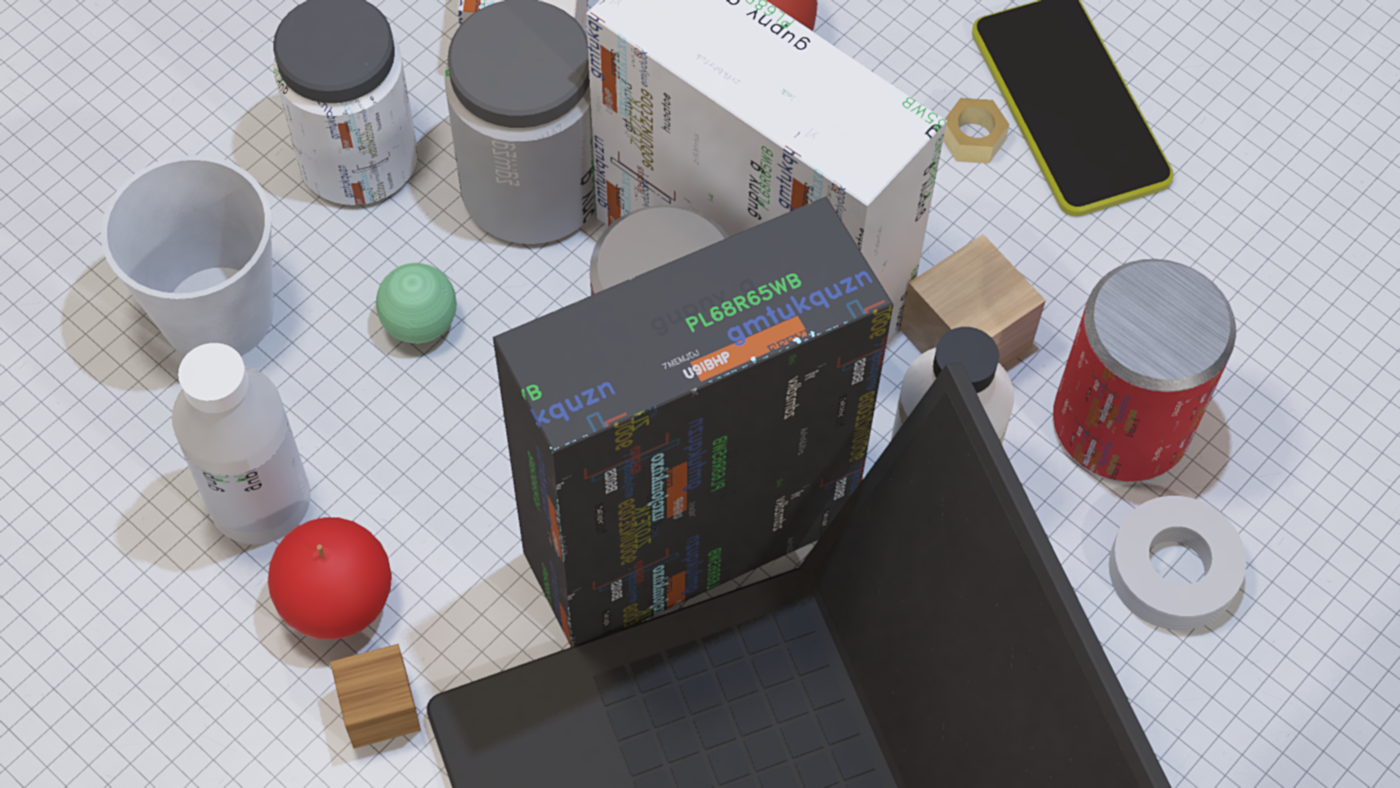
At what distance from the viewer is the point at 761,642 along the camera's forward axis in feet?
3.644

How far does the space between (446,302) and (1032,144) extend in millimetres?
343

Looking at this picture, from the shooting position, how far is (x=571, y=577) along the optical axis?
1039 mm

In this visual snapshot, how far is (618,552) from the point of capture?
104.0 cm

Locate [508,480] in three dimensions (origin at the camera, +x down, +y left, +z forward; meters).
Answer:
(0.045, 0.100, 1.165)

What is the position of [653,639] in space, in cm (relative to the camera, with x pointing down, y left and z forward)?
(12.2, 2.3, 111.2)

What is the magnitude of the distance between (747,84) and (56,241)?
0.417 metres

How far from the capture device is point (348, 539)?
1090mm

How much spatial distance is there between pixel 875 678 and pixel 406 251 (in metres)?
0.359

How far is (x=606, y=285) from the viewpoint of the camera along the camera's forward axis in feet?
3.584

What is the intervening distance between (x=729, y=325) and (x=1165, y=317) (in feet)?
0.838

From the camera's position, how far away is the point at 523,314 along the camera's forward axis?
1211 millimetres

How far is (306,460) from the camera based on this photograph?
1168 millimetres

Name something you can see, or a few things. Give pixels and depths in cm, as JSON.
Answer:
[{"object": "cup", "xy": [194, 250], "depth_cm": 120.2}, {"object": "phone", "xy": [1072, 105], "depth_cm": 126.9}]

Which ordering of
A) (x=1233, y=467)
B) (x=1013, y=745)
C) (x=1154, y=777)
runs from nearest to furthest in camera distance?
(x=1154, y=777), (x=1013, y=745), (x=1233, y=467)

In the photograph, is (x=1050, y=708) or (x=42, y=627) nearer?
(x=1050, y=708)

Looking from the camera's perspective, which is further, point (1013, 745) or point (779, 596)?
point (779, 596)

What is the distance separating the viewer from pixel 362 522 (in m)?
1.152
